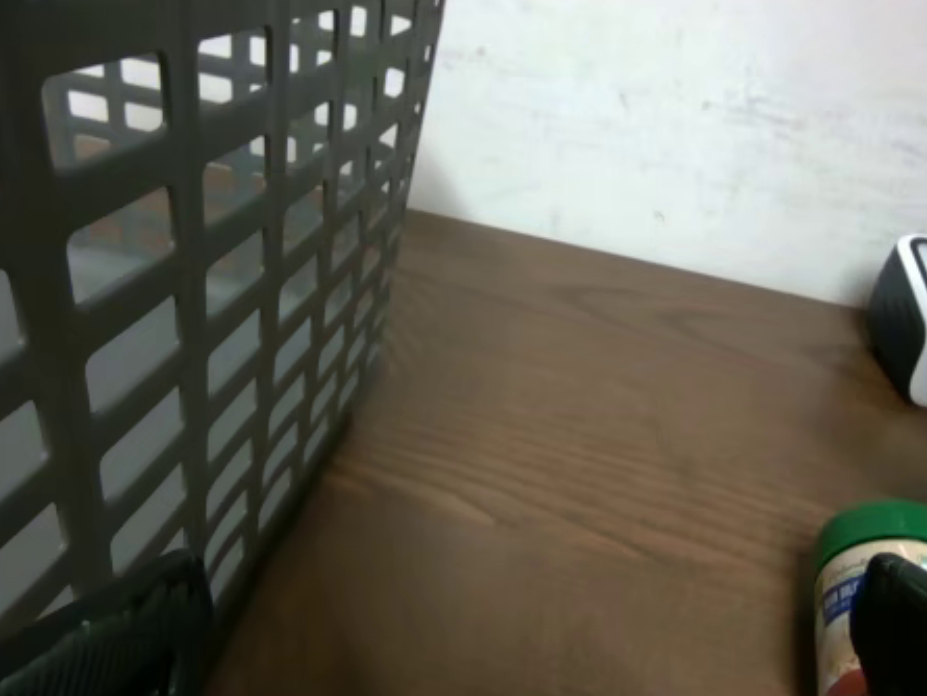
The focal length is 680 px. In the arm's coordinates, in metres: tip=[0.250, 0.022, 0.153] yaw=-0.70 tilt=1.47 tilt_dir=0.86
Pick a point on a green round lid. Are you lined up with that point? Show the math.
Green round lid: pixel (886, 519)
Spot straight below the gripper: below the image
Gap right in the image ≈ 0.169 m
Gap up in the image ≈ 0.138 m
Image right, in the arm's axes = (cos(yaw), sin(yaw)) = (cos(-0.70), sin(-0.70)) = (0.765, -0.644)
Image up, in the arm's axes = (-sin(yaw), cos(yaw)) = (0.644, 0.765)
Move = gap right * image right + gap up * image up = 0.169 * (0.765, -0.644) + 0.138 * (0.644, 0.765) = (0.218, -0.003) m
Goal = tip + move = (0.250, 0.022) + (0.218, -0.003) = (0.468, 0.019) m
Length of the move = sqrt(0.218^2 + (-0.003)^2) = 0.218 m
Lined up (within 0.02 m)? 0.218 >= 0.02, so no
